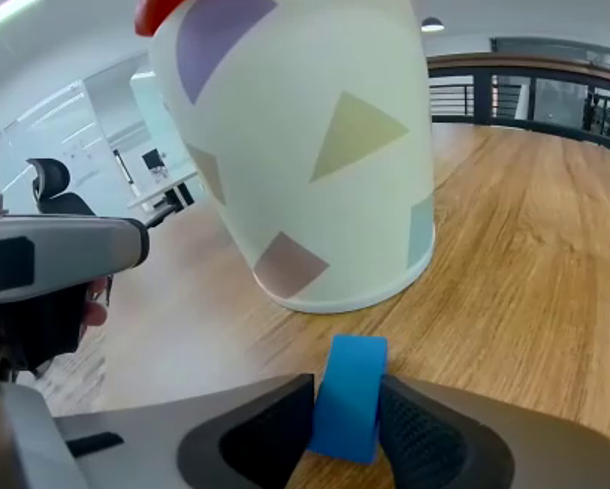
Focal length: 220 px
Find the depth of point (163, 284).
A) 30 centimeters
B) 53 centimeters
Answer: A
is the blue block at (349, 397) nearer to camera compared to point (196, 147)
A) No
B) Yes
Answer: B
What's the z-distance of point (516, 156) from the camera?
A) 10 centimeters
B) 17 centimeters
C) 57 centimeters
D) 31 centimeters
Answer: D
